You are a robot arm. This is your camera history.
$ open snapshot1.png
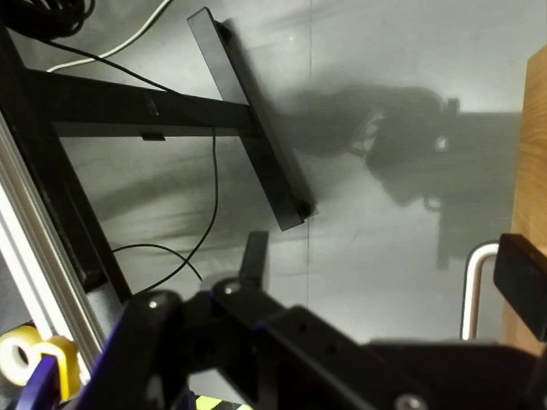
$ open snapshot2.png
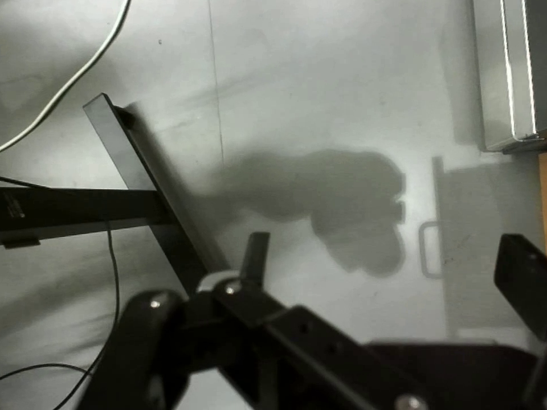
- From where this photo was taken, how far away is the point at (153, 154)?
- 1096 mm
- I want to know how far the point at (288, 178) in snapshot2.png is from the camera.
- 1004 mm
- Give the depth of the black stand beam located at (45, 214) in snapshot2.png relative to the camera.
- 640 mm
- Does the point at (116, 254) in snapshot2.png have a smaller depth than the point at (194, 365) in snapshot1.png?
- No
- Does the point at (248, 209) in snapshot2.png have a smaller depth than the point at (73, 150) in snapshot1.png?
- Yes
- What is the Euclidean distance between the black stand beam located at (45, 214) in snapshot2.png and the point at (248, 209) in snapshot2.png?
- 476 mm
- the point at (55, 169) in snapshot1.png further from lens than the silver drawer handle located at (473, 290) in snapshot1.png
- Yes
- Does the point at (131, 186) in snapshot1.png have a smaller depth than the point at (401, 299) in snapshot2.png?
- No
